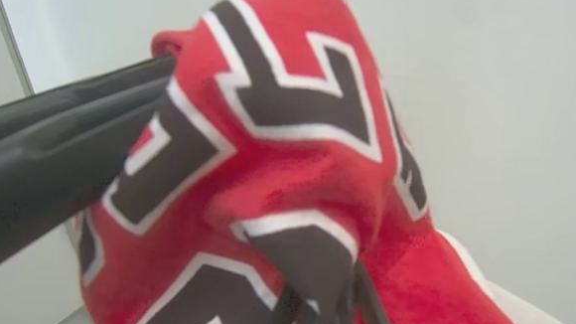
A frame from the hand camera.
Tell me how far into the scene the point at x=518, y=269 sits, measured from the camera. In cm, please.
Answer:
Approximately 60.3 cm
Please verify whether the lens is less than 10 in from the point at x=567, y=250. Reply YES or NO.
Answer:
NO
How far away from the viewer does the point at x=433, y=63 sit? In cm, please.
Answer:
Approximately 56.6 cm
